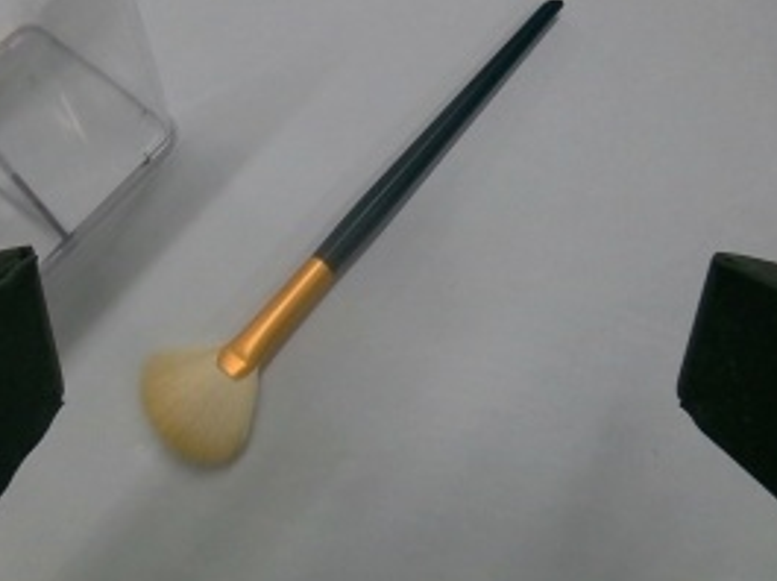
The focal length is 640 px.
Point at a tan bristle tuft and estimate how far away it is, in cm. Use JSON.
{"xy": [197, 403], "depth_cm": 14.6}
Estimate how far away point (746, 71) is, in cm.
18.7
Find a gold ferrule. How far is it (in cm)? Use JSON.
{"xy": [250, 350], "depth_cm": 15.1}
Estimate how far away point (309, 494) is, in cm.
14.9
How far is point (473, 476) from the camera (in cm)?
15.2
